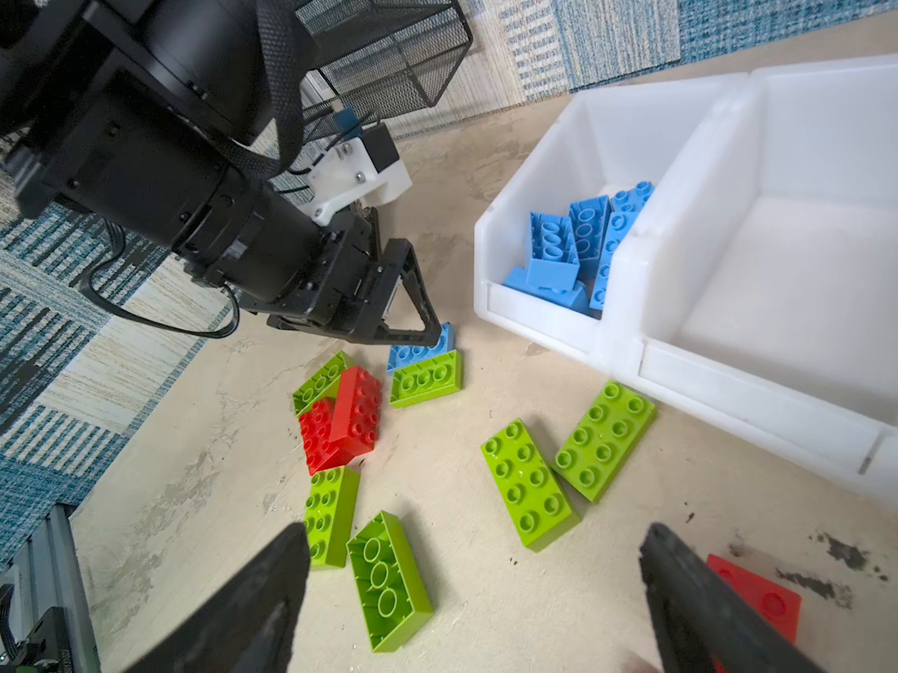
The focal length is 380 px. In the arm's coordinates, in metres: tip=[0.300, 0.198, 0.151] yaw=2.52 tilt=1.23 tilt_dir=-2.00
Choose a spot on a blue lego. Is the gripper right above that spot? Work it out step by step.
Blue lego: at (406, 356)
Where the gripper would land: (601, 612)
Gap right in the picture ≈ -0.129 m
Gap up in the picture ≈ 0.182 m
Picture right, in the arm's axes = (cos(yaw), sin(yaw)) = (cos(2.52), sin(2.52)) = (-0.813, 0.582)
Picture up, in the arm's axes = (-sin(yaw), cos(yaw)) = (-0.582, -0.813)
Move = gap right * picture right + gap up * picture up = -0.129 * (-0.813, 0.582) + 0.182 * (-0.582, -0.813) = (-0.001, -0.223) m
New position = tip + move = (0.300, 0.198) + (-0.001, -0.223) = (0.299, -0.025) m
Distance to move = sqrt((-0.001)^2 + (-0.223)^2) = 0.223 m
Lined up (within 0.02 m)? 0.223 >= 0.02, so no
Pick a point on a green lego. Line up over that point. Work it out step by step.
Green lego: at (536, 503)
Where the gripper would land: (601, 612)
Gap right in the picture ≈ -0.021 m
Gap up in the picture ≈ 0.046 m
Picture right, in the arm's axes = (cos(yaw), sin(yaw)) = (cos(2.52), sin(2.52)) = (-0.813, 0.582)
Picture up, in the arm's axes = (-sin(yaw), cos(yaw)) = (-0.582, -0.813)
Move = gap right * picture right + gap up * picture up = -0.021 * (-0.813, 0.582) + 0.046 * (-0.582, -0.813) = (-0.010, -0.050) m
New position = tip + move = (0.300, 0.198) + (-0.010, -0.050) = (0.290, 0.148) m
Distance to move = sqrt((-0.010)^2 + (-0.050)^2) = 0.051 m
Already lined up (within 0.02 m)? 0.051 >= 0.02, so no
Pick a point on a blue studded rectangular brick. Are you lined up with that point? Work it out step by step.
Blue studded rectangular brick: at (551, 244)
Where the gripper would land: (601, 612)
Gap right in the picture ≈ 0.021 m, ignoring height (the point only appears left of the landing spot because of the viewpoint)
Gap up in the picture ≈ 0.197 m
Picture right, in the arm's axes = (cos(yaw), sin(yaw)) = (cos(2.52), sin(2.52)) = (-0.813, 0.582)
Picture up, in the arm's axes = (-sin(yaw), cos(yaw)) = (-0.582, -0.813)
Move = gap right * picture right + gap up * picture up = 0.021 * (-0.813, 0.582) + 0.197 * (-0.582, -0.813) = (-0.132, -0.148) m
New position = tip + move = (0.300, 0.198) + (-0.132, -0.148) = (0.168, 0.050) m
Distance to move = sqrt((-0.132)^2 + (-0.148)^2) = 0.198 m
Lined up (within 0.02 m)? 0.198 >= 0.02, so no
